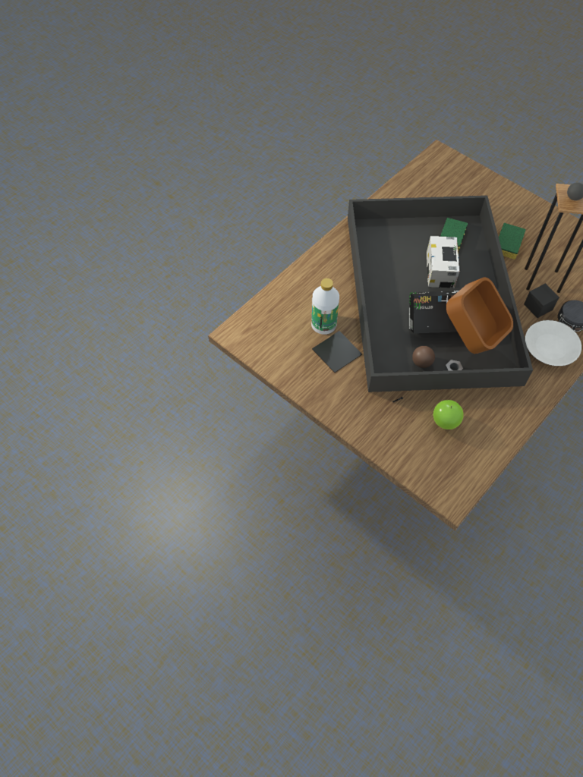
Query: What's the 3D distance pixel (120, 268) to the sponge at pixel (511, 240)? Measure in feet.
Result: 5
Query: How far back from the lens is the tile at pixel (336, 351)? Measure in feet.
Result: 6
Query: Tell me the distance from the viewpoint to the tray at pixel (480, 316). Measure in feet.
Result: 6
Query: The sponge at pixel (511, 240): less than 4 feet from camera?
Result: no
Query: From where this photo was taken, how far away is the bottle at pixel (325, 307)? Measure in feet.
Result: 6
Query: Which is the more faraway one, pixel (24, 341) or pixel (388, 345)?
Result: pixel (24, 341)
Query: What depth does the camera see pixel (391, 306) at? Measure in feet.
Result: 7
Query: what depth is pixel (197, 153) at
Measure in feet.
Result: 11
